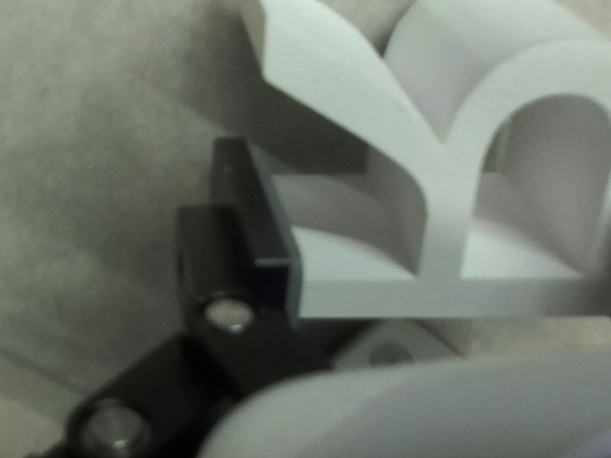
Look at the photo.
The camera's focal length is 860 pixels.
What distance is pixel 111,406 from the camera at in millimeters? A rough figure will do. 104 mm
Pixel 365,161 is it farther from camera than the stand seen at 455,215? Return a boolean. true
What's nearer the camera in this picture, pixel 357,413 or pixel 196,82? pixel 357,413
